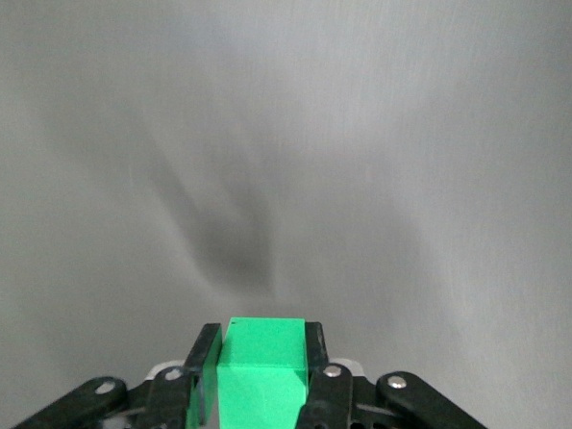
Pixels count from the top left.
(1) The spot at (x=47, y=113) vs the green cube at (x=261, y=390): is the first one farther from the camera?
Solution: Yep
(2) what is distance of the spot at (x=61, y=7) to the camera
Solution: Around 7.5 inches
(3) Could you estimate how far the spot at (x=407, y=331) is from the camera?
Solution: Around 8.2 inches
